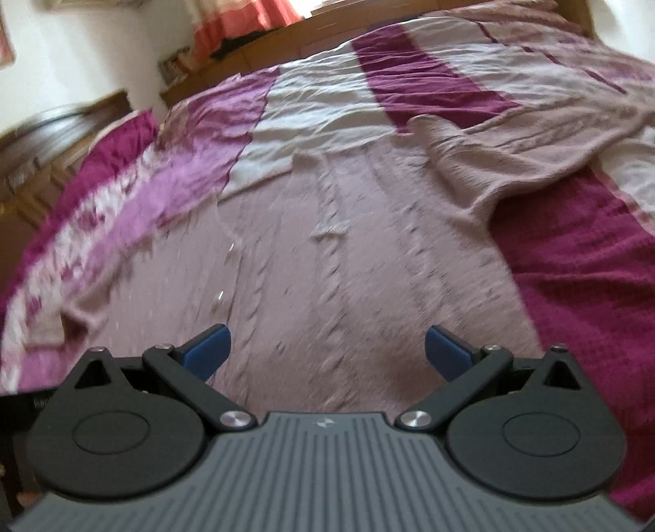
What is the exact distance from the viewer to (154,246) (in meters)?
0.42

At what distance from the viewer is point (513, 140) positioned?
0.811ft

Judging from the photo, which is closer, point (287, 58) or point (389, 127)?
point (389, 127)

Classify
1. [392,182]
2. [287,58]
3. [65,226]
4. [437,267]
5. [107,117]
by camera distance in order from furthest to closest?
1. [287,58]
2. [107,117]
3. [65,226]
4. [392,182]
5. [437,267]

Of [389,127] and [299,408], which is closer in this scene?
[299,408]

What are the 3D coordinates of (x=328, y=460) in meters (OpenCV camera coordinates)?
(0.000, 0.036, 0.045)

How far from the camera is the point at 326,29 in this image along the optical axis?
1.79 m

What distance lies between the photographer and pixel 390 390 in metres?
0.15

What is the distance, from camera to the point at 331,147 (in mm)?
419

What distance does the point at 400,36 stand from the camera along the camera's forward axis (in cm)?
74.0

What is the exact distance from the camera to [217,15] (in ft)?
5.82

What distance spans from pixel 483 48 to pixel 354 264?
702 mm

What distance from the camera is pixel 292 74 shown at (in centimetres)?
85.8

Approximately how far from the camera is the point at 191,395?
6.2 cm

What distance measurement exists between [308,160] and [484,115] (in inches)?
9.01

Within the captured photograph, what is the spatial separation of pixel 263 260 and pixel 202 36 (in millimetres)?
2643

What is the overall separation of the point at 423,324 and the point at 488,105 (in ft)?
1.11

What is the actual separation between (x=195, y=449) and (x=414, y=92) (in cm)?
56.3

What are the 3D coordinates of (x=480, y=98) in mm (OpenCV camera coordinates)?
(224, -227, 361)

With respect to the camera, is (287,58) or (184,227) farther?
(287,58)

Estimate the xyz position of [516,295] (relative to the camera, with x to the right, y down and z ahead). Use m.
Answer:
(0.110, 0.023, 0.151)

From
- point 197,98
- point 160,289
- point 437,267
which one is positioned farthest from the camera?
point 197,98

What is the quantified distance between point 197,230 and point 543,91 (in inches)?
20.63
